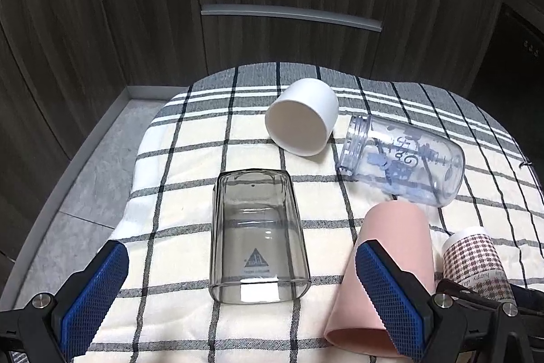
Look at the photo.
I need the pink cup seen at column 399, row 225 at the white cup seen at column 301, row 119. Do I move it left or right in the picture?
left
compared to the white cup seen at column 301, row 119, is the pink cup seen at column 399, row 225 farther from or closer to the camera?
closer
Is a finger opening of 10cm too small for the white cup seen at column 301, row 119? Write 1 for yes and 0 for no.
0
